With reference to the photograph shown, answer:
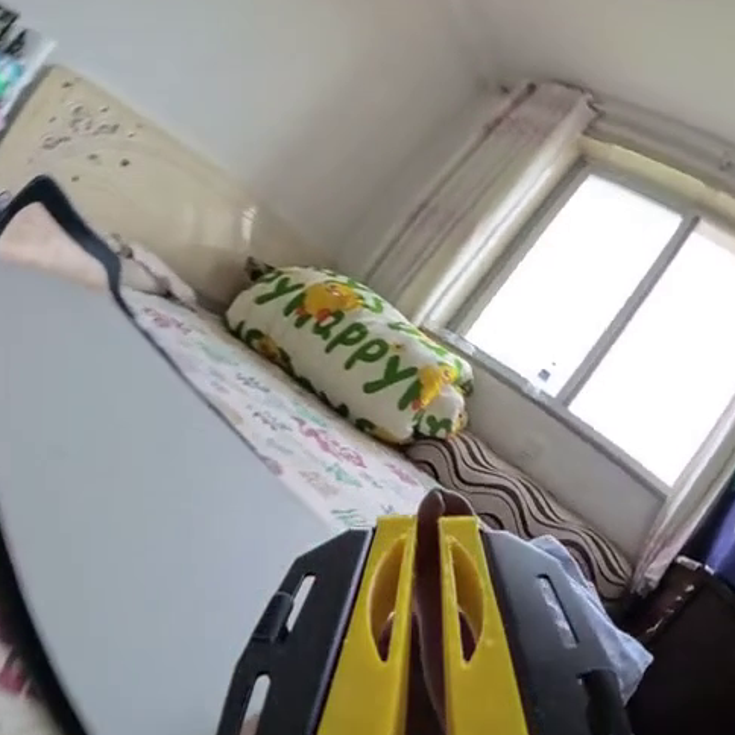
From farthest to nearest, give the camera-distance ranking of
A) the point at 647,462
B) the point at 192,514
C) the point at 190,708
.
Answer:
the point at 647,462, the point at 192,514, the point at 190,708

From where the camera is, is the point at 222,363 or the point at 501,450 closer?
the point at 222,363

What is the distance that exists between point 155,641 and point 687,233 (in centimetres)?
284.0

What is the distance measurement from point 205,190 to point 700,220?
264.5 centimetres

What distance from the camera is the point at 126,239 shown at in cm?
179.5

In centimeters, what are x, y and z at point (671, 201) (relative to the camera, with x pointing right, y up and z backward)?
(172.6, 114.1, -214.0)

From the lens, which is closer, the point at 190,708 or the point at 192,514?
the point at 190,708

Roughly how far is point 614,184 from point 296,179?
1889mm

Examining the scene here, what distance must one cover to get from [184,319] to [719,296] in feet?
8.380

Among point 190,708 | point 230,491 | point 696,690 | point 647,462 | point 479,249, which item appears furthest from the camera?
point 479,249

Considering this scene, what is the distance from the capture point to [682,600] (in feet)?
2.907

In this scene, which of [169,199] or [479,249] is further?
[479,249]

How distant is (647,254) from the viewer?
2.134 metres

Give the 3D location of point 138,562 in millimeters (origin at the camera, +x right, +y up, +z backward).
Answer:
(-209, -156, -325)

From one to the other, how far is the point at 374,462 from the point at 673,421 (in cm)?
156.6

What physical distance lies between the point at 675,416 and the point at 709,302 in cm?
69.5

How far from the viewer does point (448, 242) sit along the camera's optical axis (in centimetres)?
236.7

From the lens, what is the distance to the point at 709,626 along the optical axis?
80.6 centimetres

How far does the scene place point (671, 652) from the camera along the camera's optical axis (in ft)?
2.719

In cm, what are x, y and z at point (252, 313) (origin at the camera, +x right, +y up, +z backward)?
(-49.2, 24.6, -186.8)

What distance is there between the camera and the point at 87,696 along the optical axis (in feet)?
0.581

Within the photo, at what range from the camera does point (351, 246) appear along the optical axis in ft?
9.078

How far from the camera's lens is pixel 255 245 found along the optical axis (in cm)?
234.8
